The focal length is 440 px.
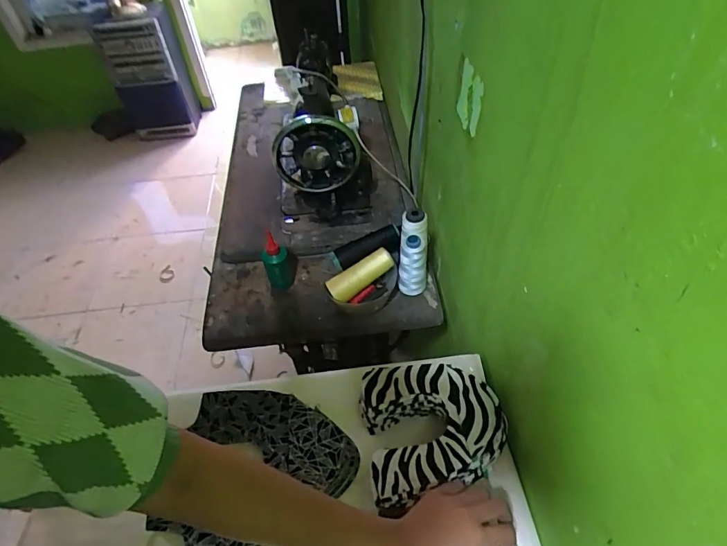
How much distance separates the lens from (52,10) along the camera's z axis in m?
1.99

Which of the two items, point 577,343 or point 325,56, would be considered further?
point 325,56

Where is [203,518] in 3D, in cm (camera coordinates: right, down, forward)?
(-13.0, 20.0, 35.7)

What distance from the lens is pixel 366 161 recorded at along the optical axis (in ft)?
2.54

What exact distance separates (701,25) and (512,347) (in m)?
0.38

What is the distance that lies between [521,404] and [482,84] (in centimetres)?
37.8

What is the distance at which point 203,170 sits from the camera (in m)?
2.18

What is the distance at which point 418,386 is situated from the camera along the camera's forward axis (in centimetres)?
56.3

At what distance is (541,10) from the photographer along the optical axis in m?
0.36

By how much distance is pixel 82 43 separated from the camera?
1995 millimetres

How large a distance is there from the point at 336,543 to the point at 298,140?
545 millimetres

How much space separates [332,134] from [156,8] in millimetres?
1692

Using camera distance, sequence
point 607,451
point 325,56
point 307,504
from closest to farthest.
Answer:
point 607,451
point 307,504
point 325,56

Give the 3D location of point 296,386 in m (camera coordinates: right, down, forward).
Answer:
(-0.095, 0.161, 0.621)

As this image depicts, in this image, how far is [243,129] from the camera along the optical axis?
1.04m

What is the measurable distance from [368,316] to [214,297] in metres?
0.27

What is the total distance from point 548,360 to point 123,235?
1.92 meters

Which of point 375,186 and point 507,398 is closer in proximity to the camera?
point 507,398

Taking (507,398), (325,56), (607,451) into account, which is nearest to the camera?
(607,451)

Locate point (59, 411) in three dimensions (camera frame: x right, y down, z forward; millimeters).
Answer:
(-176, 80, 254)

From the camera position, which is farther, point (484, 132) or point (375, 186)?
point (375, 186)

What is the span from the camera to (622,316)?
0.30 meters

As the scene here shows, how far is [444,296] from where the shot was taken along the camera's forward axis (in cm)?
91.5
